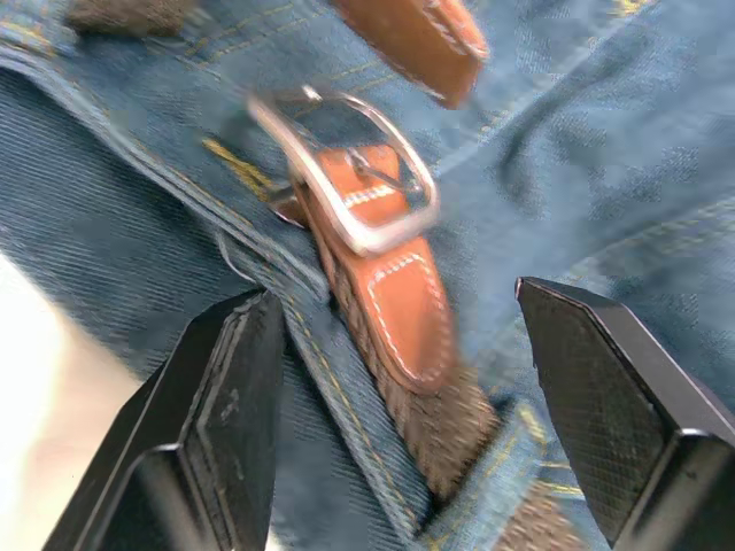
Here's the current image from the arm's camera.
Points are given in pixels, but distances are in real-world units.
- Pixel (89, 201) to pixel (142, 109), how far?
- 0.9in
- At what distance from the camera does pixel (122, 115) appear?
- 3.8in
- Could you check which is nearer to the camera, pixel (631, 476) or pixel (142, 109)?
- pixel (631, 476)
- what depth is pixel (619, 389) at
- 2.6in
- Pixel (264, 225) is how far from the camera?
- 4.0in
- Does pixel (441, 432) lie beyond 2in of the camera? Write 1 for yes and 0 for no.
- 1
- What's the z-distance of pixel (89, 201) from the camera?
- 3.8in
